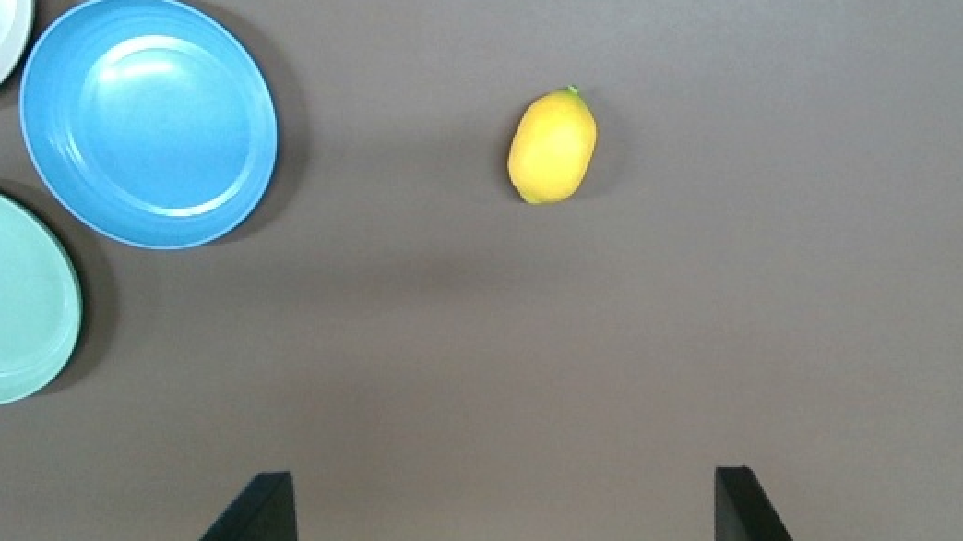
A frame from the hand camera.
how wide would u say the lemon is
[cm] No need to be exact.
roughly 6 cm
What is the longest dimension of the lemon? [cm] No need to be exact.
roughly 9 cm
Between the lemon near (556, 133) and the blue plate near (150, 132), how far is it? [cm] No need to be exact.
roughly 33 cm
